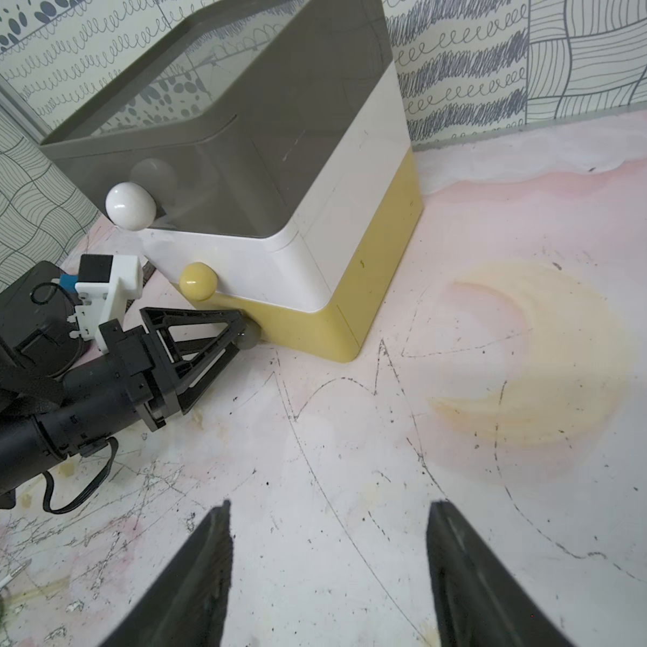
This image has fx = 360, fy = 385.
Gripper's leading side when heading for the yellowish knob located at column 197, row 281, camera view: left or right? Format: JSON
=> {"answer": "left"}
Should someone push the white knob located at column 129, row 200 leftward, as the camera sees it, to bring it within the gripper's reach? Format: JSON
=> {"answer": "no"}
